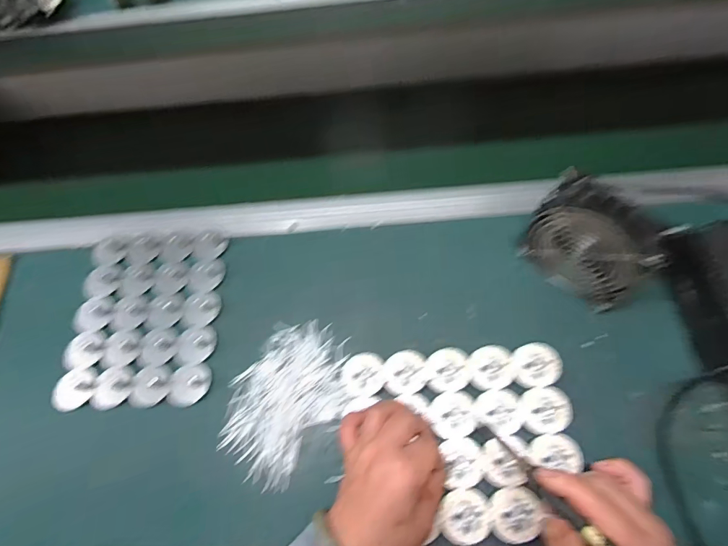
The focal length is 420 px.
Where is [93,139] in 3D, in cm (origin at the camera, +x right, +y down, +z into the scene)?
(-45.1, -22.3, 69.9)

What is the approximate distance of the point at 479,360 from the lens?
1.451ft

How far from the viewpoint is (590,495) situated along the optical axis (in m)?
0.30

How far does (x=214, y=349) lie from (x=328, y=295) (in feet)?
0.49

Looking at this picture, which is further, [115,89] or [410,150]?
[410,150]

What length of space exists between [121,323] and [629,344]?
58.4cm

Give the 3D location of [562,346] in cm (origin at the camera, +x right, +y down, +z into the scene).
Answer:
(22.7, 8.4, 47.6)

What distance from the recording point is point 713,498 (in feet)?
1.25

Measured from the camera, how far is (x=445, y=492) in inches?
15.43

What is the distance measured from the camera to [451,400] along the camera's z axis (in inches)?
16.87

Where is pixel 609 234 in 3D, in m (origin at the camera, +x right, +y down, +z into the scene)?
(0.232, -0.036, 0.397)

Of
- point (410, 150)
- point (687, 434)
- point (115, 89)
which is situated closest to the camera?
point (687, 434)

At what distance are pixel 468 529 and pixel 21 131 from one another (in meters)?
0.81

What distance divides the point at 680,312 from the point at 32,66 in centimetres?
89.7

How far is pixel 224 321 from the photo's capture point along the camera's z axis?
50.2 cm

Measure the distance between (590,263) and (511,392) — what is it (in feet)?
0.51

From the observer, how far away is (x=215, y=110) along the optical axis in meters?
0.83

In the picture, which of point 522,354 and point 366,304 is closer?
point 522,354

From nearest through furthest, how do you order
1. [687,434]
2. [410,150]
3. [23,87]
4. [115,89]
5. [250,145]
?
[687,434] → [23,87] → [115,89] → [250,145] → [410,150]

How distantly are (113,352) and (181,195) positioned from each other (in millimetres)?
436

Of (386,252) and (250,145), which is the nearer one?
(386,252)

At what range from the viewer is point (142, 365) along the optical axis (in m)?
0.49

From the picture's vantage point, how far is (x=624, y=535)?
0.937 ft
